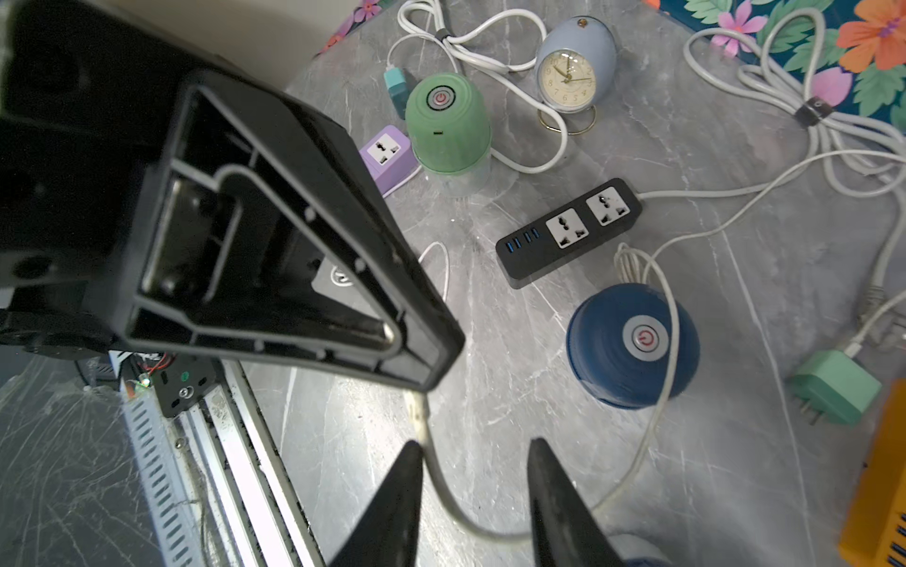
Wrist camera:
| left or right from the jaws to the mint grinder at (449, 128) | left |
| the mint grinder at (449, 128) forward distance from tips along the tool axis (centimeters) | 26.5 |
